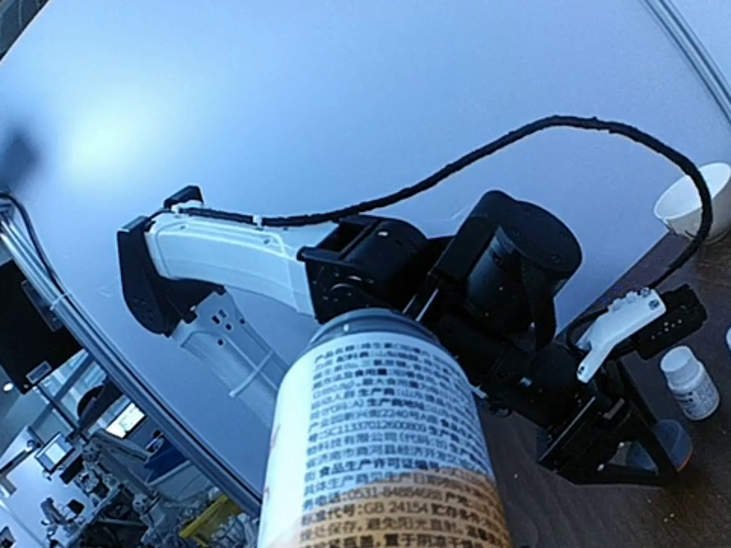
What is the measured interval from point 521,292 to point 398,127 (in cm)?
46.9

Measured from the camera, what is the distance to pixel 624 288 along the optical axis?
2.061 ft

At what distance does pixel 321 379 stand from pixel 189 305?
1.312ft

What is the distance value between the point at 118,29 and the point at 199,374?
0.549 metres

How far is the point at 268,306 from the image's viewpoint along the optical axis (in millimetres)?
743

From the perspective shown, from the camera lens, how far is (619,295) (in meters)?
0.624

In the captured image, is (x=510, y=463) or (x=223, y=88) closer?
(x=510, y=463)

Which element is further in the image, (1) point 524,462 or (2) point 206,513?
(2) point 206,513

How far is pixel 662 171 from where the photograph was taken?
2.272 ft

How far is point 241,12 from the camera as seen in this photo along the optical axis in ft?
2.183

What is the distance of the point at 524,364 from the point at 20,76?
2.816 ft

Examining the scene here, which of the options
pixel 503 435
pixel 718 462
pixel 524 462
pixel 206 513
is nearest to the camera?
pixel 718 462

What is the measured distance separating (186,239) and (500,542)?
1.231ft

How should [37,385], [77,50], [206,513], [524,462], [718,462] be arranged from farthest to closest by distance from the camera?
[206,513]
[37,385]
[77,50]
[524,462]
[718,462]

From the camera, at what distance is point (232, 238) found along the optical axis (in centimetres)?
38.5

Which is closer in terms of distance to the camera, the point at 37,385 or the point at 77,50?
the point at 77,50

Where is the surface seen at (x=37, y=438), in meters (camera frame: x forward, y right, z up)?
(3.545, -2.767, -1.325)

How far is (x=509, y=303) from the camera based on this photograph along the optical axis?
0.930ft

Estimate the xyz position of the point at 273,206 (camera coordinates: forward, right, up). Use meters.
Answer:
(0.711, -0.129, 0.095)

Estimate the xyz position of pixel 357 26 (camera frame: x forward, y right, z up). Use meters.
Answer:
(0.669, -0.012, 0.349)

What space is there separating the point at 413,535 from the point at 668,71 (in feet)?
2.757

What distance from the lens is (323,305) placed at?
0.348 metres

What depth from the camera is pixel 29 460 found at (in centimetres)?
338.5
